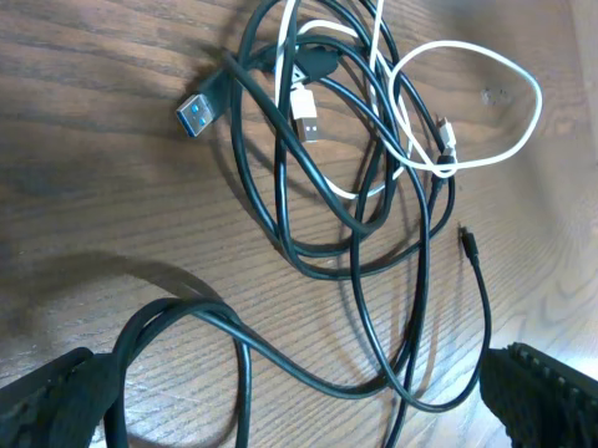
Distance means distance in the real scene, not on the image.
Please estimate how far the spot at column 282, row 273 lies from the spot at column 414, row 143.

~13.7 cm

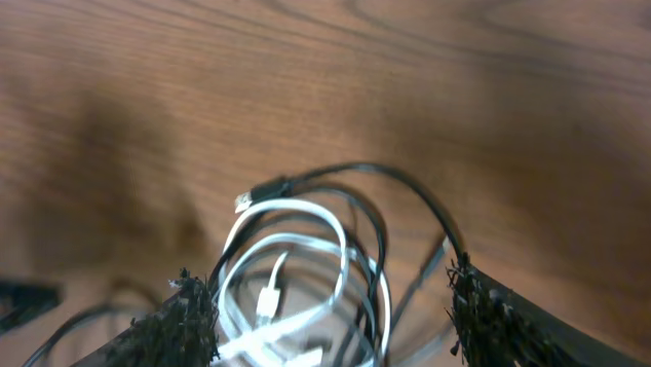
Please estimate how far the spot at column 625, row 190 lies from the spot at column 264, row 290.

~26.8 cm

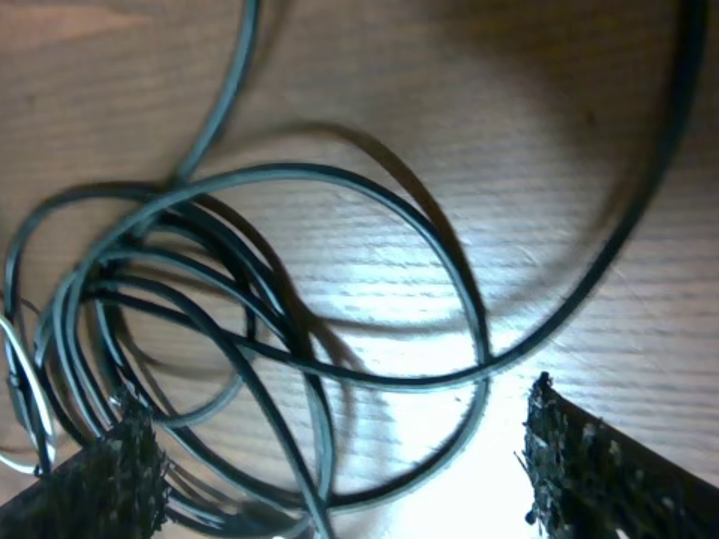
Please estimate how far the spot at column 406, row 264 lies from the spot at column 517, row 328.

~3.8 cm

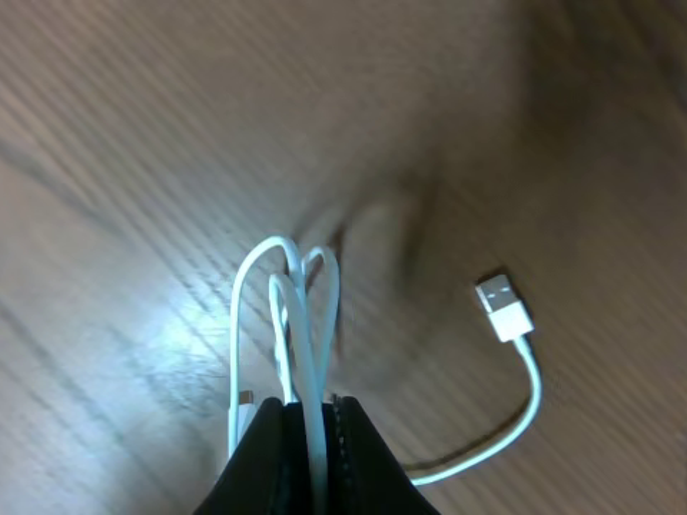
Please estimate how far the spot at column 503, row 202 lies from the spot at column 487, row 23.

~6.9 cm

